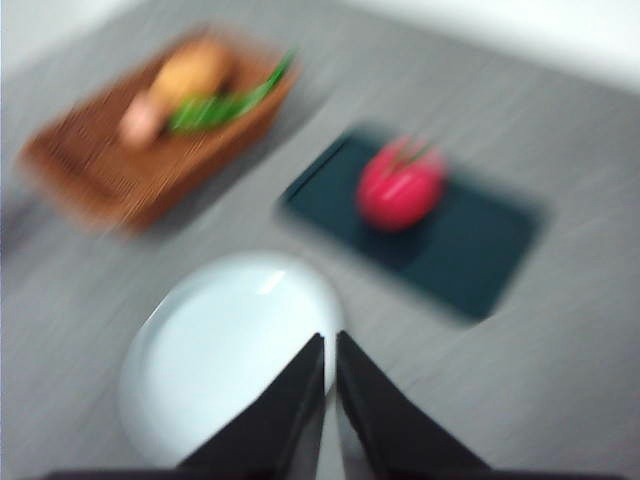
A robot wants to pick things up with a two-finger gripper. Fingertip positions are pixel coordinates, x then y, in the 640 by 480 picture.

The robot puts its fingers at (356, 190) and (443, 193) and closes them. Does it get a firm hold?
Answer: Yes

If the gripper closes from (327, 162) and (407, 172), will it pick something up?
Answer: No

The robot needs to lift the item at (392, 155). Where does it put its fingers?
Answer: [[357, 184], [443, 191]]

